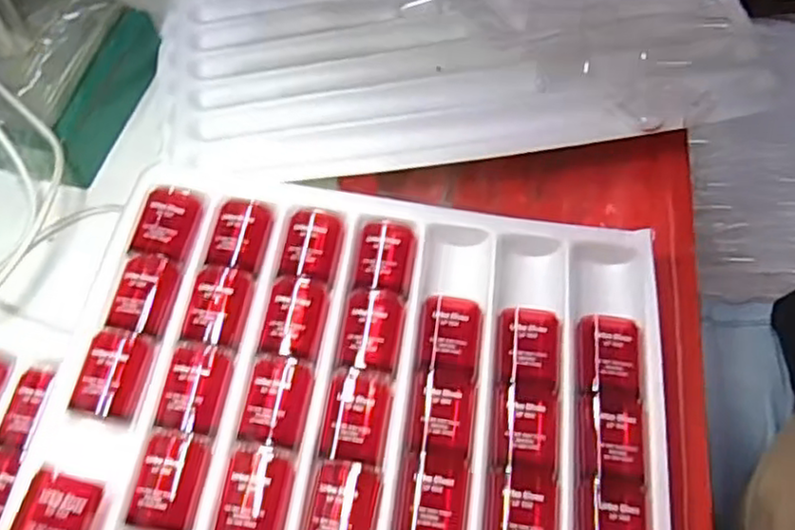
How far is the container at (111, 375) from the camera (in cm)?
34.3
